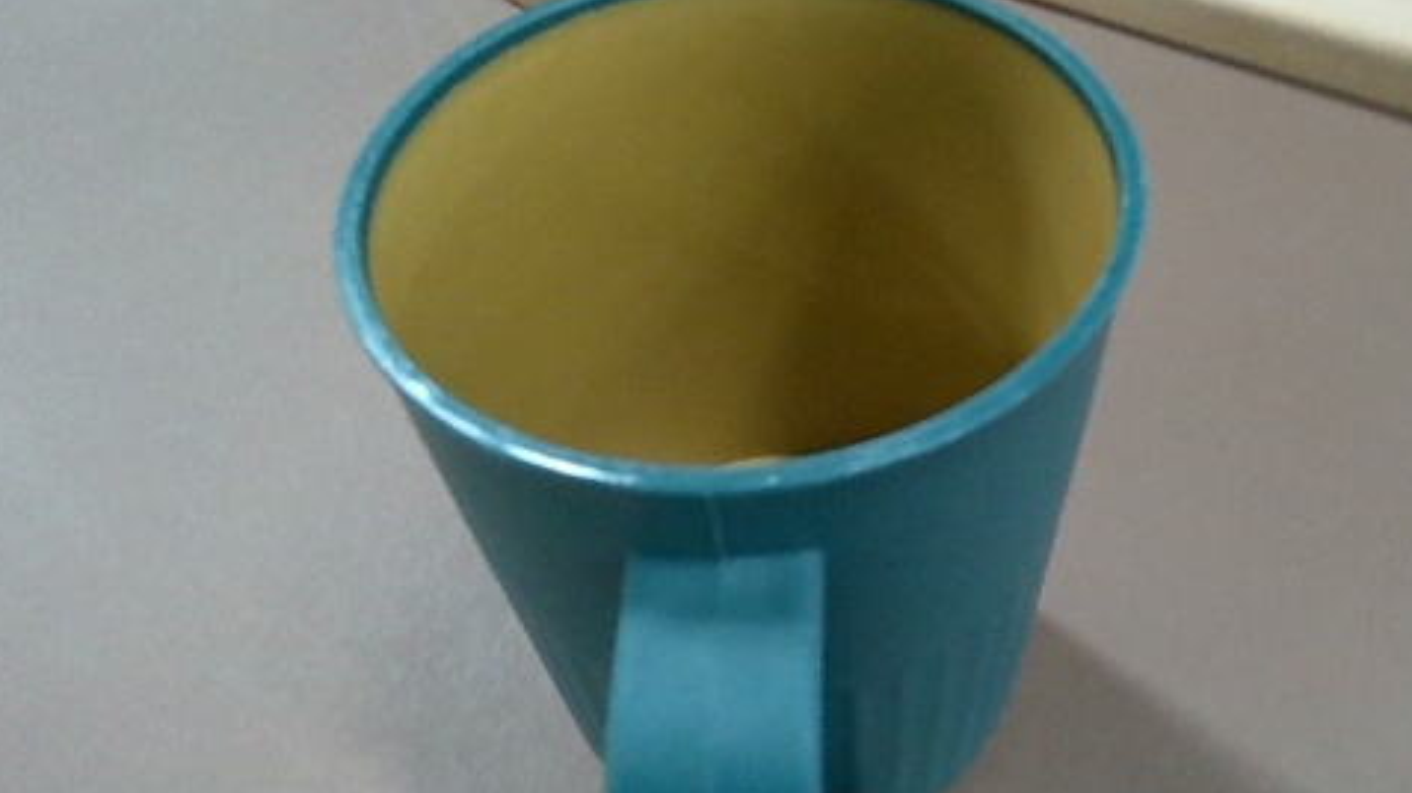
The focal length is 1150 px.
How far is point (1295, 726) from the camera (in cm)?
18.6
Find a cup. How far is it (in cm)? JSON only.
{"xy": [735, 261], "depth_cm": 16.2}
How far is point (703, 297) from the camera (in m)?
0.17
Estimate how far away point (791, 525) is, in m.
0.10
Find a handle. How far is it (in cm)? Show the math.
Position in the image: (717, 687)
Opposite edges: (608, 790), (824, 786)
Size in pixels = √((824 - 608)² + (790 - 786)²) = 216 px
Actual size ≈ 1.8 cm
Distance = focal length × actual size / size in pixels = 1150 × 1.8 / 216 = 9.6 cm
